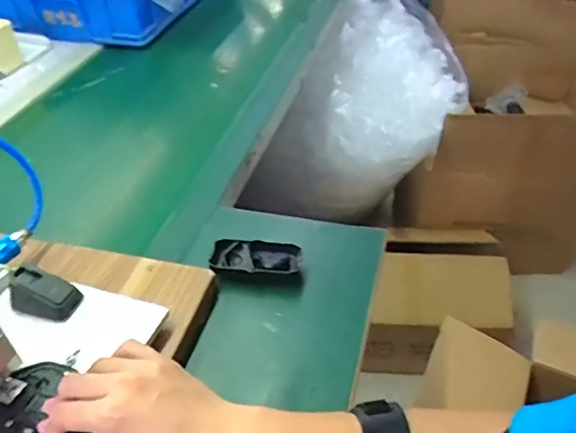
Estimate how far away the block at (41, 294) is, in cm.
53.9
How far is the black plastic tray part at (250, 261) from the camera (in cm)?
64.7
